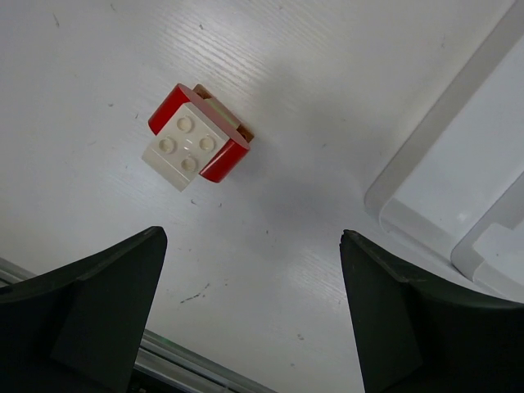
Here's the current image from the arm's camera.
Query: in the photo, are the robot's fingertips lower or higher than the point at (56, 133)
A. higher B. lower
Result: B. lower
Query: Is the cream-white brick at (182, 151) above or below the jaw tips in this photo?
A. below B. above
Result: B. above
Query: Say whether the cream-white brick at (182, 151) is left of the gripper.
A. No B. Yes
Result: B. Yes
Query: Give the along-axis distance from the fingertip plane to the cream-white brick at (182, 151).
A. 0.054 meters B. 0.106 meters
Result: A. 0.054 meters
